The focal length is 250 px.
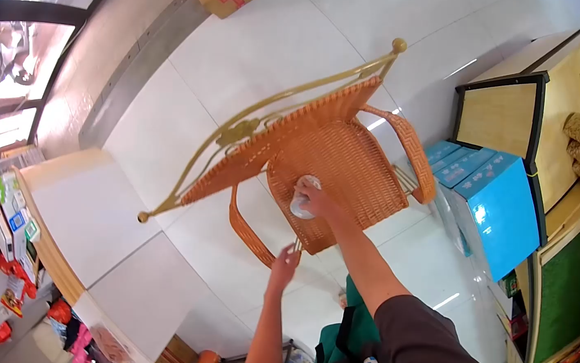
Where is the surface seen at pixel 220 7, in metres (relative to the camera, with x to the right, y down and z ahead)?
(-0.351, -0.919, 1.051)

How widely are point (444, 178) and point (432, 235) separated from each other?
701 mm

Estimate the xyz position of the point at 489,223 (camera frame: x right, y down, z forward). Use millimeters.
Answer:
(580, 104, 555)

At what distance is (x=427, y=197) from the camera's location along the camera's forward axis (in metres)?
0.620

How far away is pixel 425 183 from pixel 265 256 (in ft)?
1.614

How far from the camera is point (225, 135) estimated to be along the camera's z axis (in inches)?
11.32

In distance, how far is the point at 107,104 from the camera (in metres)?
1.455

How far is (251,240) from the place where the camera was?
0.689 meters

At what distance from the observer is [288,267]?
613 mm

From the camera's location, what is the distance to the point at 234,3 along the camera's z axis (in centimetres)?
104.5

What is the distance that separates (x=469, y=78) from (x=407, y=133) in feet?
2.908

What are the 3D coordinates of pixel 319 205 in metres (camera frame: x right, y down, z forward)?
(0.075, 0.062, 0.643)

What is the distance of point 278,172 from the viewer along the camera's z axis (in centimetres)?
84.4

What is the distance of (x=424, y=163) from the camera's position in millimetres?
564

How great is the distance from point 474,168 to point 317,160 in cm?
53.6

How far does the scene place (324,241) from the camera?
3.024ft
